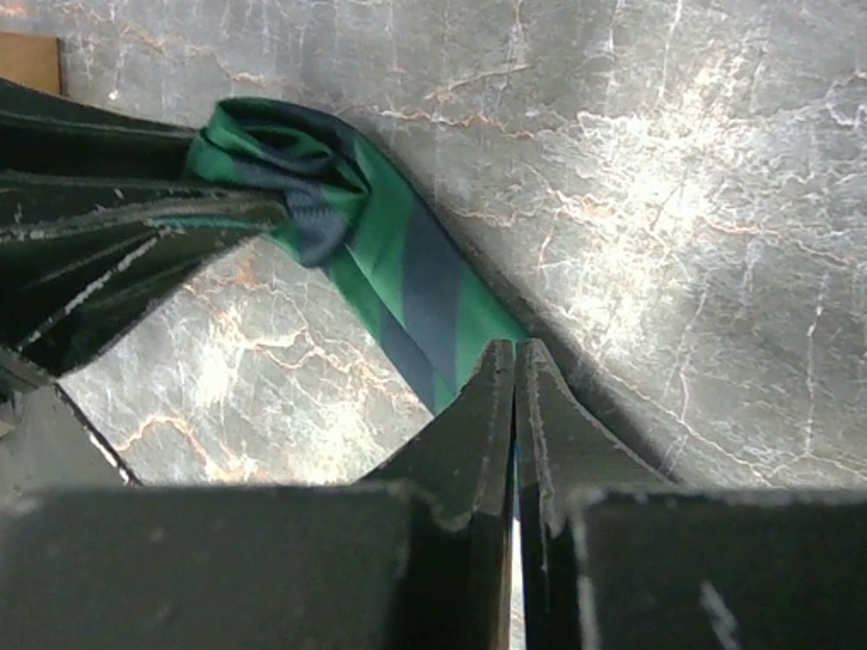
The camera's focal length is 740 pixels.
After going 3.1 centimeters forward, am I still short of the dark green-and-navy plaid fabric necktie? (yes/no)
yes
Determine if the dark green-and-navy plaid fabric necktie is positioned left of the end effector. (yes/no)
yes
